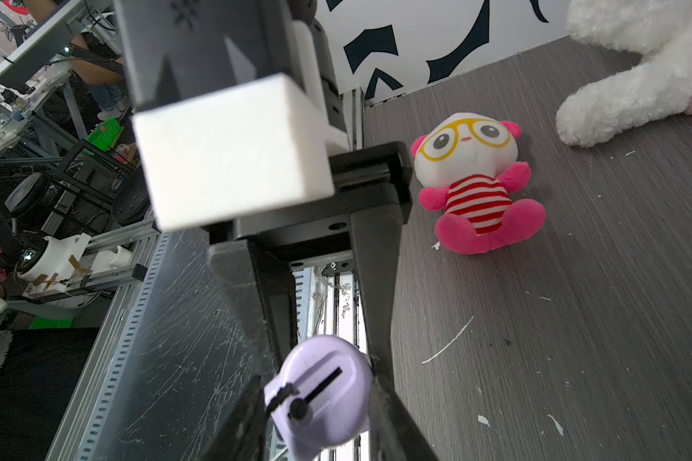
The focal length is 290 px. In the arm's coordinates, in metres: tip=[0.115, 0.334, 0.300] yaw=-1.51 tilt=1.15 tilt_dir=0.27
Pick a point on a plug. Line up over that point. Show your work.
Plug: at (296, 408)
Going straight down, the gripper lands at: (339, 395)
Offset right in the picture ≈ -0.014 m
Offset up in the picture ≈ -0.004 m
Picture right, in the arm's axes = (cos(yaw), sin(yaw)) = (cos(-1.51), sin(-1.51)) = (0.061, -0.998)
Picture up, in the arm's axes = (-sin(yaw), cos(yaw)) = (0.998, 0.061)
Move = offset right × picture right + offset up × picture up = -0.014 × (0.061, -0.998) + (-0.004) × (0.998, 0.061) = (-0.005, 0.014) m
Goal = tip + move = (0.115, 0.334) + (-0.005, 0.014) = (0.110, 0.348) m
Distance to move = √((-0.005)² + 0.014²) = 0.015 m
Already lined up (within 0.02 m)? 0.015 < 0.02, so yes
